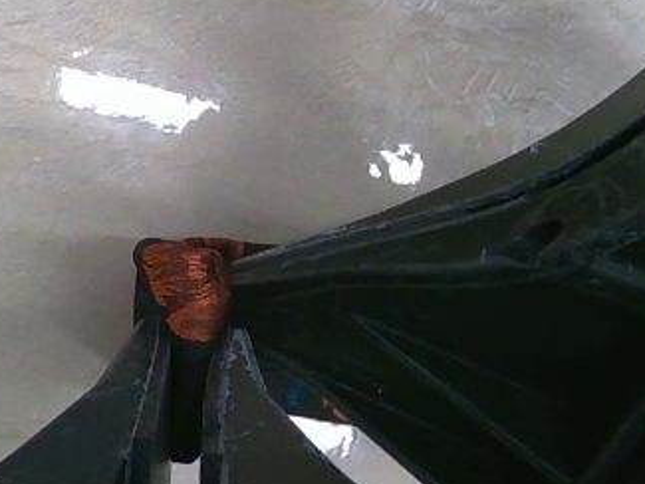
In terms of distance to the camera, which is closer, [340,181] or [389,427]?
[389,427]

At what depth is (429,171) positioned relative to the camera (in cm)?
21.8

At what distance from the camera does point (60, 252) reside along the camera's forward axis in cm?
17.8

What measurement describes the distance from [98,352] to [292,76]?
0.085m

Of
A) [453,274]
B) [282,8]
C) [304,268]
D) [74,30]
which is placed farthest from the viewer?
[282,8]

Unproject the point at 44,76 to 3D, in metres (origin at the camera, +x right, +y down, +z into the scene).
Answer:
(-0.064, -0.038, 0.172)

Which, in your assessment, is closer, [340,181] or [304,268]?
[304,268]

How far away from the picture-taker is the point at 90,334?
0.183 meters

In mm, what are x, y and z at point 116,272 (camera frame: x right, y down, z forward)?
(-50, 7, 184)

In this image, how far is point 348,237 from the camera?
0.498 feet

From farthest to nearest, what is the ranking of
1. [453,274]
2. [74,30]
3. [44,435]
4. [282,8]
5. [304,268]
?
[282,8] → [74,30] → [304,268] → [453,274] → [44,435]

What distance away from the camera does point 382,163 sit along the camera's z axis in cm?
21.1

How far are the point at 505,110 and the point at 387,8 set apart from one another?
0.151 feet

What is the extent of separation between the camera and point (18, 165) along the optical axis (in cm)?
17.2

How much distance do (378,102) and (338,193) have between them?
2.7 centimetres

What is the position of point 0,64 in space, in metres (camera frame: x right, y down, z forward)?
(-0.073, -0.040, 0.168)

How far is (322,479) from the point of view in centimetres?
8.0

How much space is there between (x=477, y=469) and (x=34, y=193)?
11.2 cm

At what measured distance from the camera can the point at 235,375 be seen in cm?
11.5

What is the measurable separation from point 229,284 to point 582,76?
5.86 inches

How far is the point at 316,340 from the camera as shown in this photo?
0.518 feet

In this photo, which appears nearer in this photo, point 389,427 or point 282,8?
point 389,427
